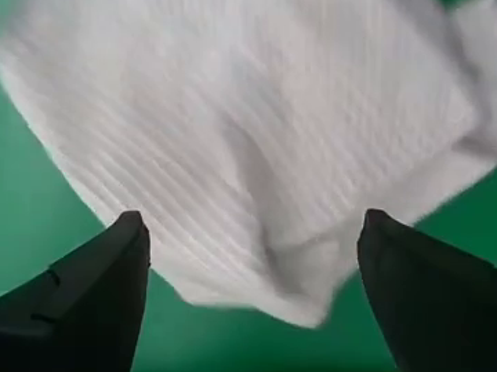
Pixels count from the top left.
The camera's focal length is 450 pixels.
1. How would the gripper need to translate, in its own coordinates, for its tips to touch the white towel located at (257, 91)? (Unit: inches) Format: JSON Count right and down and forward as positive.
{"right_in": 0.5, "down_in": -0.4, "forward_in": 4.8}
